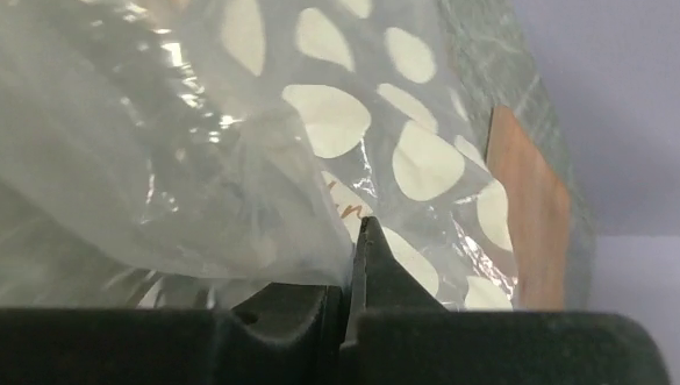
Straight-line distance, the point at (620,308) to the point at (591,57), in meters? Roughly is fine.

0.37 m

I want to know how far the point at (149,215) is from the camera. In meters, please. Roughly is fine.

0.20 m

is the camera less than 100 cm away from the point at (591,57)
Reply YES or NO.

YES

